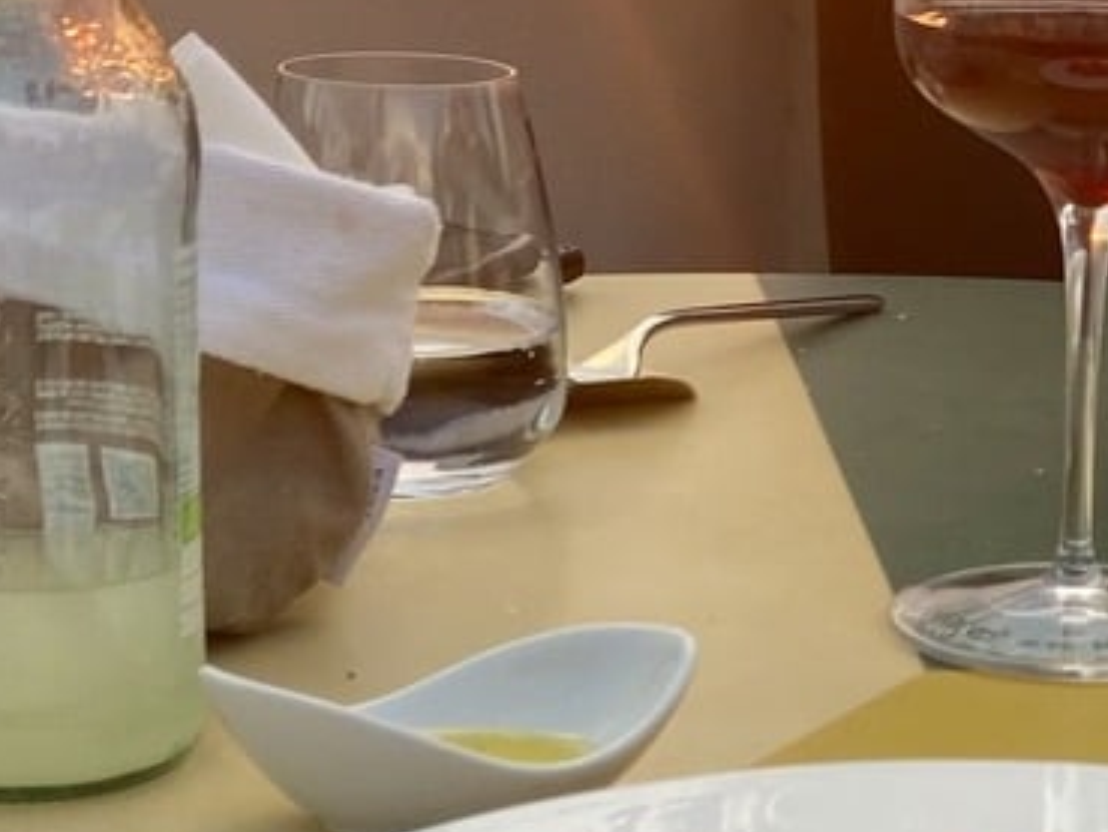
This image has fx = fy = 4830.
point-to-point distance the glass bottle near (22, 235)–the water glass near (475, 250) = 8 inches
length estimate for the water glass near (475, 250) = 4 inches
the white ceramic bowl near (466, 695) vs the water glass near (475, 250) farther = the water glass
